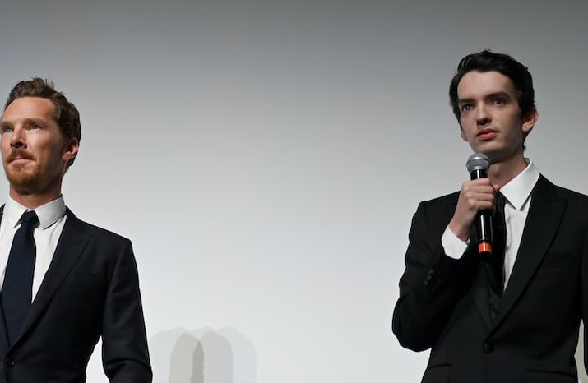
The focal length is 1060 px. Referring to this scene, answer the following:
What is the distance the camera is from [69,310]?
2.35m

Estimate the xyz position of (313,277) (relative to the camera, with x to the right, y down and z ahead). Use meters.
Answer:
(0.06, 0.27, 3.34)

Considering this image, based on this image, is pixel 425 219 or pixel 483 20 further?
pixel 483 20

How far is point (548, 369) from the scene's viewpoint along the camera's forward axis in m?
2.11

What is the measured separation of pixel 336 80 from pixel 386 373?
968mm

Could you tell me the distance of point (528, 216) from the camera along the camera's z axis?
229 cm

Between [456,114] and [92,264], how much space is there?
0.92 metres

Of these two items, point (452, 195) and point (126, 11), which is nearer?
point (452, 195)

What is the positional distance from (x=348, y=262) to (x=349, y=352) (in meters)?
0.28

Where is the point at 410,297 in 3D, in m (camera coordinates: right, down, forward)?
(0.24, 0.22, 2.21)

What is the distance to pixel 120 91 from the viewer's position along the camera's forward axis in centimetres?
360

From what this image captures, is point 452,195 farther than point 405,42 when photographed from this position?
No

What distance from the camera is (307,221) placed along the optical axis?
3392mm

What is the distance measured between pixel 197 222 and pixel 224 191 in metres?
0.13

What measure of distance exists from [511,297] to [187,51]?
1.80 meters

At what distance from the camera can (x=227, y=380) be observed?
3.30 metres

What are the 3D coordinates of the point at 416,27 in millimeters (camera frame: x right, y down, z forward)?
(402, -539, 3492)

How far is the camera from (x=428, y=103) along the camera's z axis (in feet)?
11.2

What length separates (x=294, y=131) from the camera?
11.4 ft

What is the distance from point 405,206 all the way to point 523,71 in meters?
0.95

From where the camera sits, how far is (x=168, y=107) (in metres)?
3.57
